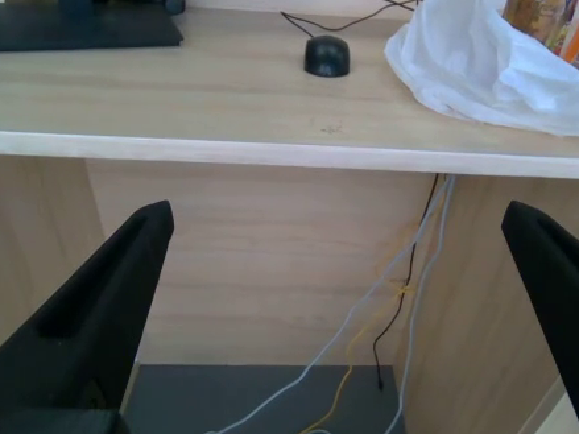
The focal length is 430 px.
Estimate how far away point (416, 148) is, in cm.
34.3
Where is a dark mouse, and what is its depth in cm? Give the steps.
Location: (326, 53)
Edge pixels: (305, 56), (348, 56)
Span in the image = 348 - 305 = 43 px
Physical span ≈ 4.6 cm
Distance from the camera = focal length * physical span / span in the image = 430 * 4.6 / 43 = 46.0 cm
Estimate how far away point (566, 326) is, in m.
0.101
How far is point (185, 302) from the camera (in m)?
1.097
